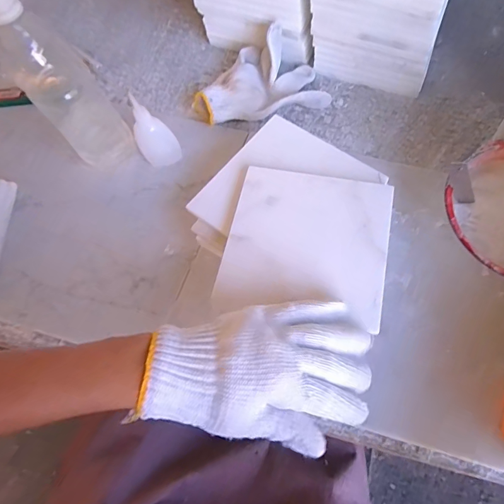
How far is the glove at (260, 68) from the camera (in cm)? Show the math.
Edges: (191, 105), (282, 39)
Actual size ≈ 14.6 cm
Size in the image = √((282 - 191)² + (105 - 39)²) = 112 px
Focal length ≈ 380 px
Depth = focal length · actual size / size in the image = 380 · 14.6 / 112 = 49.5 cm
